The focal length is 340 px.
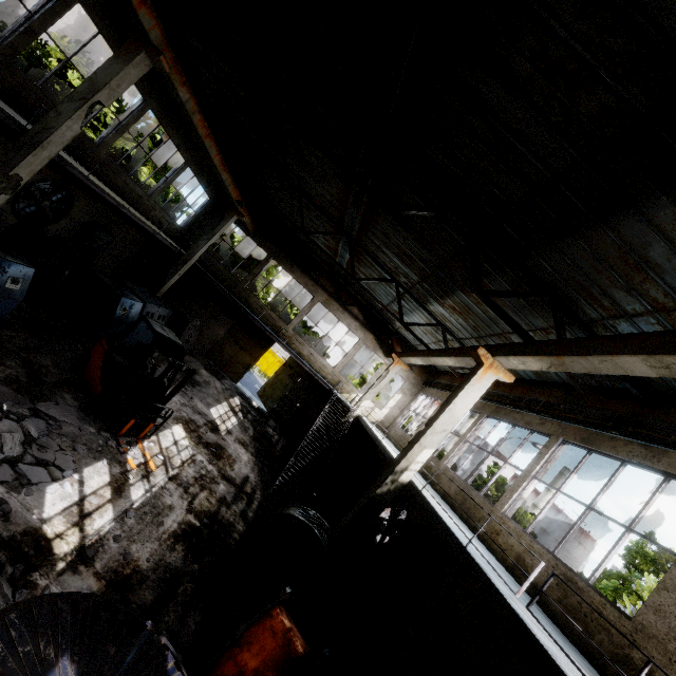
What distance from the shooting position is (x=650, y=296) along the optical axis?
610cm

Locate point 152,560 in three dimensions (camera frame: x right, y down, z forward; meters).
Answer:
(-3.36, 4.03, 6.13)

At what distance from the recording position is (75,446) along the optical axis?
22.9 feet

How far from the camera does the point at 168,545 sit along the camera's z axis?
263 inches

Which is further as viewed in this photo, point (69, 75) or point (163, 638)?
point (69, 75)

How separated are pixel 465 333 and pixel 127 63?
1364 centimetres

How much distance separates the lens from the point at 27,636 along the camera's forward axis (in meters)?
2.46

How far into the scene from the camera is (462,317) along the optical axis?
12.9 metres

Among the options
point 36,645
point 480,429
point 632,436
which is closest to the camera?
point 36,645

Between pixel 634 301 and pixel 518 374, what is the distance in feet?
23.3

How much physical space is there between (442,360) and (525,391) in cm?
313

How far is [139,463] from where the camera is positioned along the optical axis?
26.6 feet

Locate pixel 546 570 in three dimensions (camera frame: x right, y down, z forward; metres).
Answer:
(4.26, 4.76, 6.91)

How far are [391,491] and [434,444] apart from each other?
63.3 inches

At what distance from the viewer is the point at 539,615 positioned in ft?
18.2

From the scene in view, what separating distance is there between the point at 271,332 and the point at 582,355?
16.9 meters

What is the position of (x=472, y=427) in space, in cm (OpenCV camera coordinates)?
(533, 353, 1337)

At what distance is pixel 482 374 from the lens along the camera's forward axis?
8.77 metres

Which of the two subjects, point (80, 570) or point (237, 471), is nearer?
point (80, 570)

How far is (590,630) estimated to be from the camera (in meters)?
5.61

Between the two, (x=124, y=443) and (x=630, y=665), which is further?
(x=124, y=443)

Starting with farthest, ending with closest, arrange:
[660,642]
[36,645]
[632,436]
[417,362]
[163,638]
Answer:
1. [417,362]
2. [632,436]
3. [660,642]
4. [163,638]
5. [36,645]

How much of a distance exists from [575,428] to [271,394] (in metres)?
17.5
